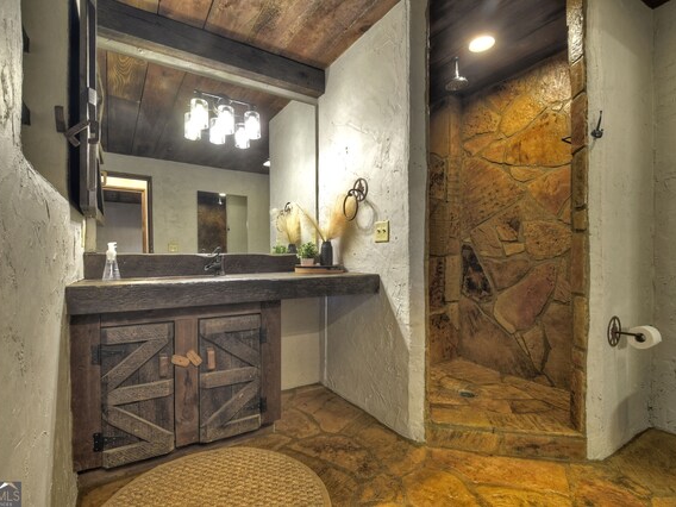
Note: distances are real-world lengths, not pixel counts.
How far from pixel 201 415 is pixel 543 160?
2.64 m

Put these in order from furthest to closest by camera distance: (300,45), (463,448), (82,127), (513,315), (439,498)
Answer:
(513,315), (300,45), (463,448), (439,498), (82,127)

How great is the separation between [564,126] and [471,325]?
1.56 meters

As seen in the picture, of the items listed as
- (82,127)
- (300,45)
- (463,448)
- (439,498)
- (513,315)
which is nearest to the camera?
(82,127)

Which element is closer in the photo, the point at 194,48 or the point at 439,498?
the point at 439,498

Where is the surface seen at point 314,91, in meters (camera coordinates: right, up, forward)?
(-0.17, 1.15, 2.27)

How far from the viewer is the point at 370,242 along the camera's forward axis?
1.95 meters

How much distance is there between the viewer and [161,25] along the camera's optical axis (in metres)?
1.71

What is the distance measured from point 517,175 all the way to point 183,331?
2429 millimetres

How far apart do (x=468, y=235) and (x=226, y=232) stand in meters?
1.89

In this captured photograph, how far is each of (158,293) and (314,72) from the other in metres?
1.81

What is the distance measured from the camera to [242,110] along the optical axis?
225cm

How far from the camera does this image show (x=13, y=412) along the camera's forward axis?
57 centimetres

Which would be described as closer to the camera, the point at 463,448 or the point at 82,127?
the point at 82,127

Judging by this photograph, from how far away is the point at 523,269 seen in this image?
240cm

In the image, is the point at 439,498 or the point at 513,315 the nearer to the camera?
the point at 439,498

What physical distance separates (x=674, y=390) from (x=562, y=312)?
61cm

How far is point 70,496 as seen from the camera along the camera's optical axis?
1.13 meters

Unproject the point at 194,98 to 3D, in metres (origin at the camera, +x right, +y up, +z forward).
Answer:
(-0.91, 0.98, 2.00)

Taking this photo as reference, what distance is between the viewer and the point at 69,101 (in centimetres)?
112

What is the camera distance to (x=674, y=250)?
1.78 metres

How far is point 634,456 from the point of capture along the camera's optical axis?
160 cm

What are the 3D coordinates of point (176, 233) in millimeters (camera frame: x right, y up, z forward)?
(-990, 120, 1934)
